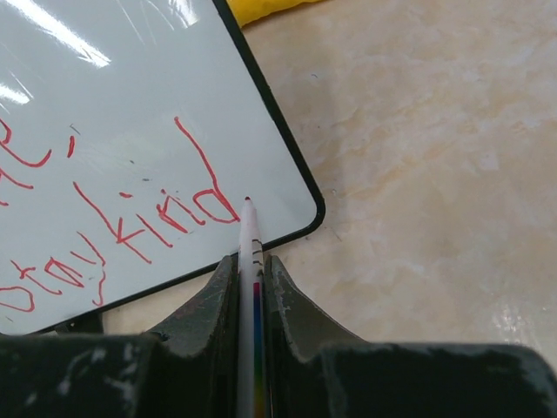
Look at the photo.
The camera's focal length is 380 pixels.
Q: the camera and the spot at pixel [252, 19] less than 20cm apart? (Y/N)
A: N.
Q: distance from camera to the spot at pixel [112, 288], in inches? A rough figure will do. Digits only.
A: 11
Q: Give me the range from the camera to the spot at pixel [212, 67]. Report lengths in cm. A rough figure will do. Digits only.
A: 19
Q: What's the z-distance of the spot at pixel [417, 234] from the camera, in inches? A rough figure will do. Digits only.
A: 10
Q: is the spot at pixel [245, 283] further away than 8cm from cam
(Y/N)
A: Y.
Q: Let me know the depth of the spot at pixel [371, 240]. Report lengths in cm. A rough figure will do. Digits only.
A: 27
